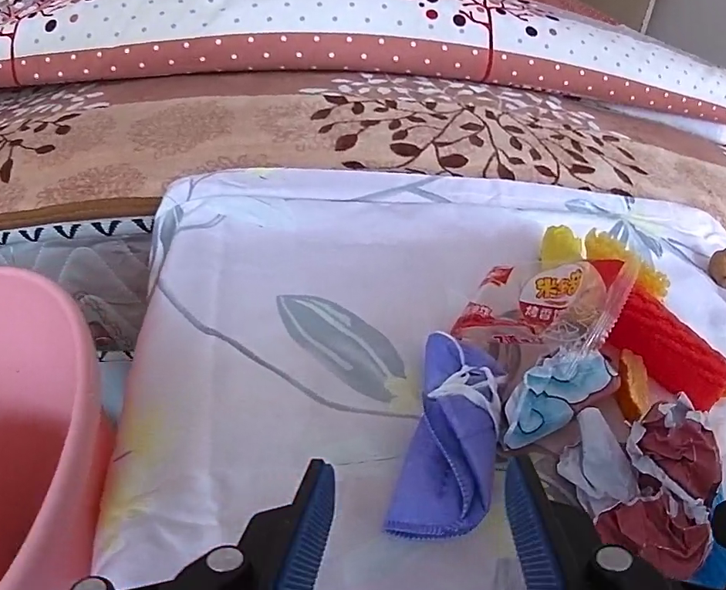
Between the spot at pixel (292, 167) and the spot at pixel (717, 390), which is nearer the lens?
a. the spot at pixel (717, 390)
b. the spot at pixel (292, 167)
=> a. the spot at pixel (717, 390)
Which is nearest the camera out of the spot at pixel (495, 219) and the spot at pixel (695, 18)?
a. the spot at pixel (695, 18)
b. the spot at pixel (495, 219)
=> b. the spot at pixel (495, 219)
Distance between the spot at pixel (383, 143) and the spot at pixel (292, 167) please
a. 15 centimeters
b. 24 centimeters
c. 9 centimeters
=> c. 9 centimeters
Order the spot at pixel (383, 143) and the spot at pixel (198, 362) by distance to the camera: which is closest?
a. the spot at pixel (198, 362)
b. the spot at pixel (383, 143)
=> a. the spot at pixel (198, 362)
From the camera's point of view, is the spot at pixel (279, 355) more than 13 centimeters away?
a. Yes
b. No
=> a. Yes
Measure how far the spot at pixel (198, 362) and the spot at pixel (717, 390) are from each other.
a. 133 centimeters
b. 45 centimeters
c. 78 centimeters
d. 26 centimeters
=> d. 26 centimeters
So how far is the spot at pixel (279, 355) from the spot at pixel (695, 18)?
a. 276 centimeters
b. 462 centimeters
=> a. 276 centimeters
